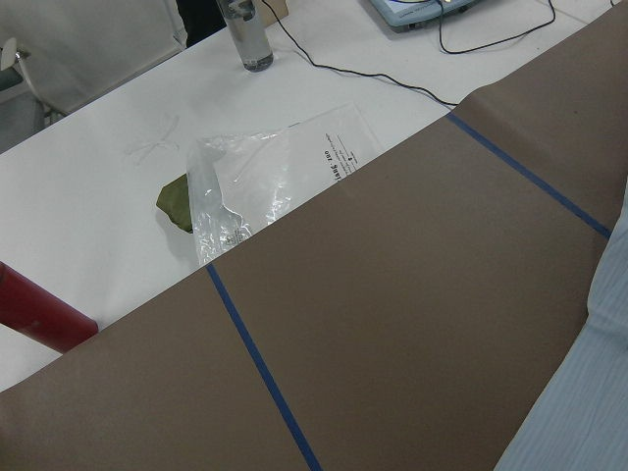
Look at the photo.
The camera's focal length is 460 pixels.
far object the surface at [287, 56] vs the surface at [440, 396]: surface at [287, 56]
depth of the surface at [273, 297] (m): 0.558
d(the surface at [291, 135], the surface at [287, 56]) (m): 0.253
the surface at [364, 395] depth estimate (m): 0.470
deeper of the surface at [291, 135] and the surface at [230, 324]: surface at [291, 135]
lens-to-surface at [516, 319] distance (m): 0.478
